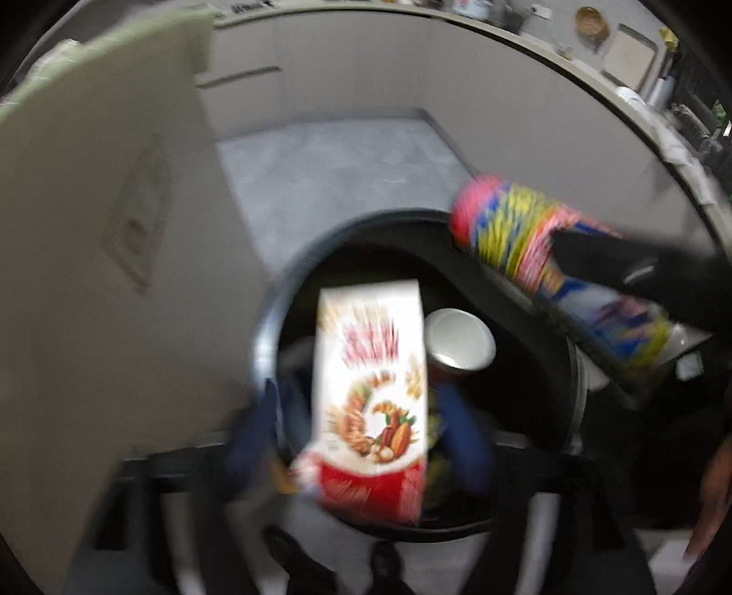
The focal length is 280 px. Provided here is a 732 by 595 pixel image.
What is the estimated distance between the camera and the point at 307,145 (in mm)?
1309

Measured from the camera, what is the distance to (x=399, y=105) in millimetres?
1370

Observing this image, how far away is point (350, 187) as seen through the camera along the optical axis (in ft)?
3.797

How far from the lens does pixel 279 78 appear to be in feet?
3.520

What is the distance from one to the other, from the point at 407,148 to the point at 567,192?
36.46 inches

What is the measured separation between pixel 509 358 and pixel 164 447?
0.335m

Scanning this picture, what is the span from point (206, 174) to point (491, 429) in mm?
550

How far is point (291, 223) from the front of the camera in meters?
1.064

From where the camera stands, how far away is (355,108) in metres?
1.353

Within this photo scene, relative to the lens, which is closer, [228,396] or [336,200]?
[228,396]

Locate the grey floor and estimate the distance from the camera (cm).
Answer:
(330, 160), 124.3 cm

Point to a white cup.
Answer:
[460,339]

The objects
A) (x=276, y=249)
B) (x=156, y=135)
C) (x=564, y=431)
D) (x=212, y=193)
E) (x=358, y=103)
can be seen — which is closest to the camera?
(x=564, y=431)

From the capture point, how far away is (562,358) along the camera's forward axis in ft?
0.567

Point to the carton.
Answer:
[371,403]

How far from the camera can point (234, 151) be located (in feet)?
4.298

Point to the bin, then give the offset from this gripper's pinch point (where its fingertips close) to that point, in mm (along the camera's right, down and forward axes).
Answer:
(270, 330), offset (-56, -23, 44)

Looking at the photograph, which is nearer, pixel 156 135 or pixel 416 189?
pixel 156 135

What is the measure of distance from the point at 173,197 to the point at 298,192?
927 mm

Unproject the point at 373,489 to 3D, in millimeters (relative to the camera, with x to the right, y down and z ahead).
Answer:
(6, 66, 89)

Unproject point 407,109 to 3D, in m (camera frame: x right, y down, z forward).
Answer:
(0.314, -1.267, 1.398)
